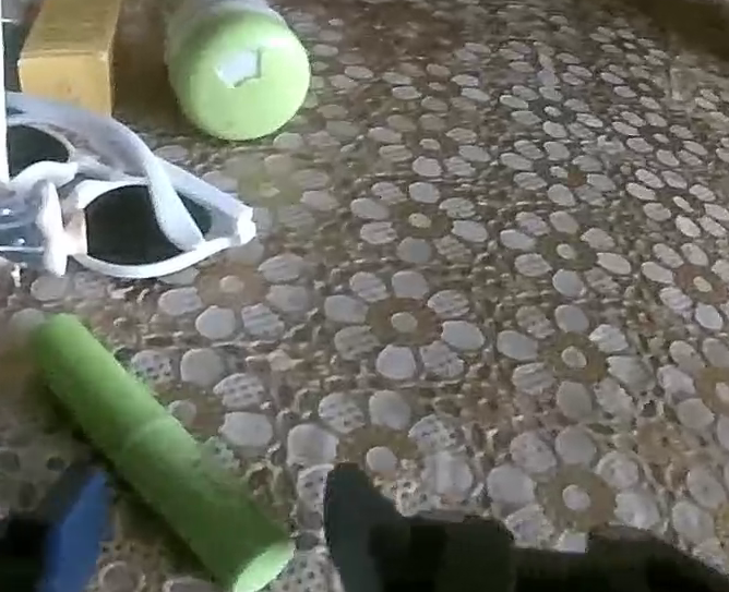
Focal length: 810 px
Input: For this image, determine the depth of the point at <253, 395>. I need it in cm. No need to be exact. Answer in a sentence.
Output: Seen from the camera, the point at <253, 395> lies at a depth of 20 cm.
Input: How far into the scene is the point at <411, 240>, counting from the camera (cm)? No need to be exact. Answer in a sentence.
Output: From where the picture was taken, the point at <411, 240> is about 25 cm away.
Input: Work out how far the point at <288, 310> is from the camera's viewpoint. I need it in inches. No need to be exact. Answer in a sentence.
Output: Measured from the camera, the point at <288, 310> is 9 in away.
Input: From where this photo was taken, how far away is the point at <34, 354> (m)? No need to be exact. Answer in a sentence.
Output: The z-distance from the camera to the point at <34, 354> is 0.19 m.
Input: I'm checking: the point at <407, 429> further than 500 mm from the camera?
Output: no
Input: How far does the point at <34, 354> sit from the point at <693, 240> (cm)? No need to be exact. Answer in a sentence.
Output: The point at <34, 354> lies at a distance from the point at <693, 240> of about 22 cm.
